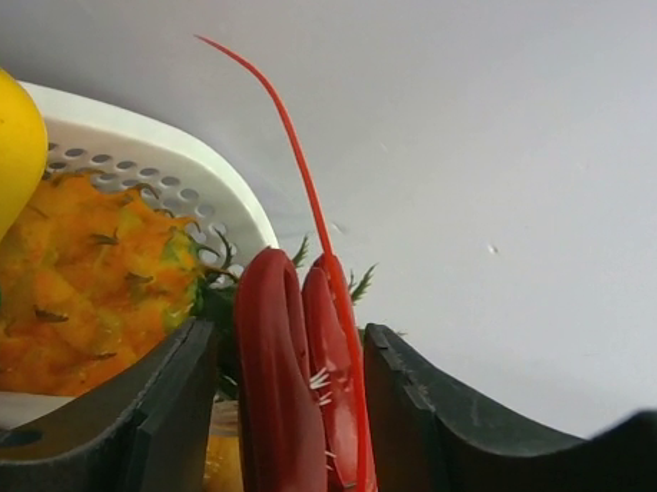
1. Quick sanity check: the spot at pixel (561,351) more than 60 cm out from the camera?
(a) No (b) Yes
a
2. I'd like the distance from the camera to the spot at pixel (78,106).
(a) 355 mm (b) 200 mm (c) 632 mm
b
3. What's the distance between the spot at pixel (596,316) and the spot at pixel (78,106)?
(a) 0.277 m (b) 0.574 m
a
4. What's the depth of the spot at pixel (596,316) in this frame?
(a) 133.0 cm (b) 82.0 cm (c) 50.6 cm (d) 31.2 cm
d
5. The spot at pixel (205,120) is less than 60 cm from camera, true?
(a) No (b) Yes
b
